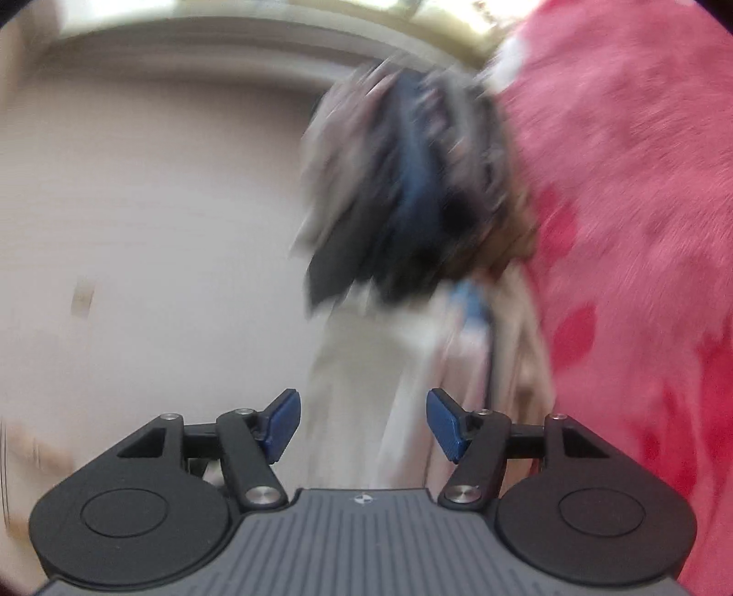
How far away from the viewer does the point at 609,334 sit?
165mm

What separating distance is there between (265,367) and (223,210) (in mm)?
578

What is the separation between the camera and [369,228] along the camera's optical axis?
234 millimetres

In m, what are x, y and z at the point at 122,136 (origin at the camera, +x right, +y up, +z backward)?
(-1.005, 0.730, -0.994)

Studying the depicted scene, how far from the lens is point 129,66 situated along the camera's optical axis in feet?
3.04

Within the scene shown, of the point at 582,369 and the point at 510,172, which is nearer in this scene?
the point at 582,369

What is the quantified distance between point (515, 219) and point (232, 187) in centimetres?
114.3

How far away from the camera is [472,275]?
24.9 centimetres

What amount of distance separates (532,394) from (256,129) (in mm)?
1389

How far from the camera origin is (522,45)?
26.3cm

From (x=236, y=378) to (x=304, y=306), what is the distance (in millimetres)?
335

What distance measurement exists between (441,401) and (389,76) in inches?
11.78

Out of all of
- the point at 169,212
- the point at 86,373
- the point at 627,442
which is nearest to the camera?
the point at 627,442

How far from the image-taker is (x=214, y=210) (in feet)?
3.60

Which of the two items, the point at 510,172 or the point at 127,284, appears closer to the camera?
the point at 510,172

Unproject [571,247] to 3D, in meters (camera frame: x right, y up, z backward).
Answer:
(0.148, 0.047, -0.208)

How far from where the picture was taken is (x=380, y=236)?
9.51 inches

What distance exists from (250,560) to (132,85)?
180.5cm

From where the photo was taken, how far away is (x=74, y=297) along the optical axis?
0.88 meters

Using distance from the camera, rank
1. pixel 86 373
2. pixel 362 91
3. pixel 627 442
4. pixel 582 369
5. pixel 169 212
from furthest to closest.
pixel 169 212 → pixel 86 373 → pixel 362 91 → pixel 582 369 → pixel 627 442

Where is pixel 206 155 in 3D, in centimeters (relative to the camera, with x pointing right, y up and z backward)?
(-61.8, 61.1, -111.3)

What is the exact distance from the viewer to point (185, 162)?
1082 millimetres
